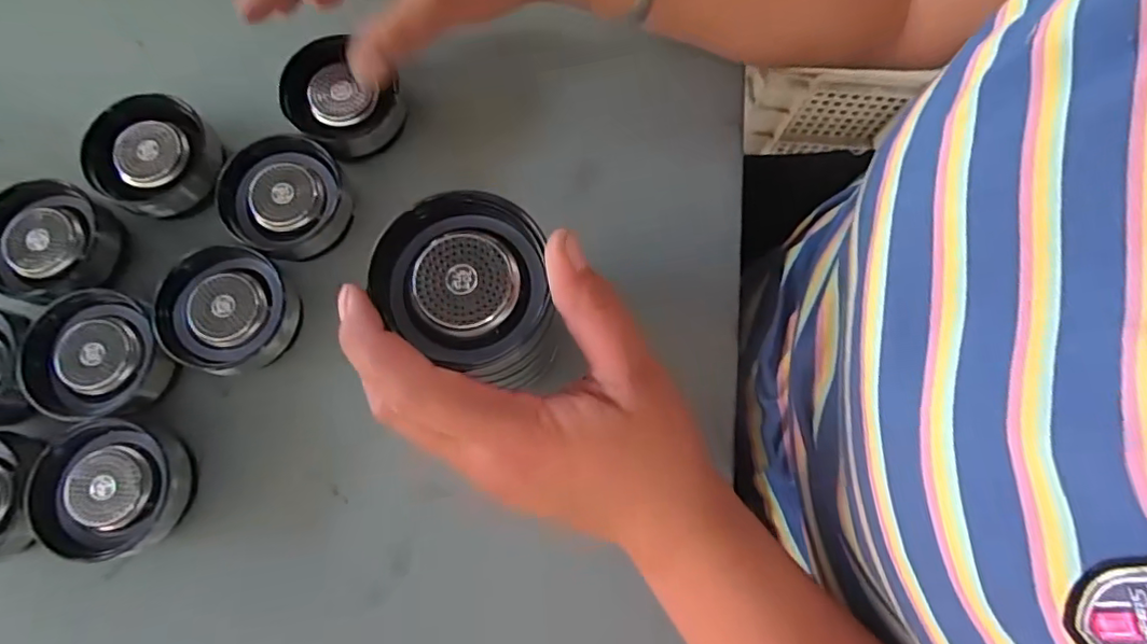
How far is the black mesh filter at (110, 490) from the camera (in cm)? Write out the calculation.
Edges: (26, 489), (195, 489)
True size ≈ 8.8 cm
Size in pixels = 195 − 26 = 169 px
Focal length ≈ 600 px
Depth = focal length × true size ÷ size in pixels = 600 × 8.8 ÷ 169 = 31.2 cm
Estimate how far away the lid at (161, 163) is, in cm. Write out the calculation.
Edges: (79, 156), (225, 156)
True size ≈ 8.5 cm
Size in pixels = 225 − 79 = 146 px
Depth = focal length × true size ÷ size in pixels = 600 × 8.5 ÷ 146 = 34.9 cm
